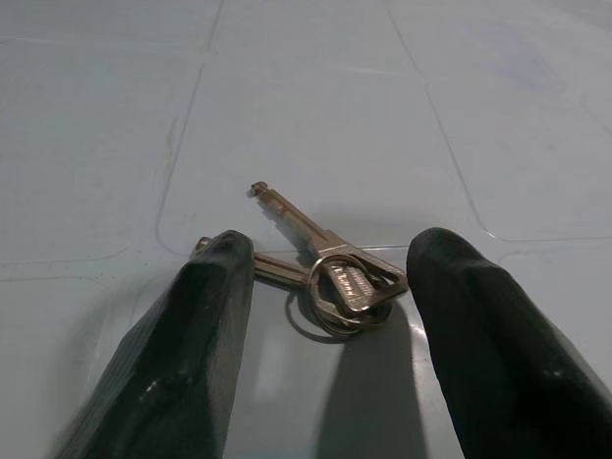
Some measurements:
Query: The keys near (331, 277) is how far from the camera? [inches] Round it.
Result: 4 inches
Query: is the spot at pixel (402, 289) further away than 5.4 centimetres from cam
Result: yes
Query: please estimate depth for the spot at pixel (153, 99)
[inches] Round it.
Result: 6 inches
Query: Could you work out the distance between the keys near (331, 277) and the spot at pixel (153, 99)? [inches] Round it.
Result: 4 inches
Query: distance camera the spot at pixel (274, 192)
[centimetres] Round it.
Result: 13 centimetres
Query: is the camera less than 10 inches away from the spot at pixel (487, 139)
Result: yes
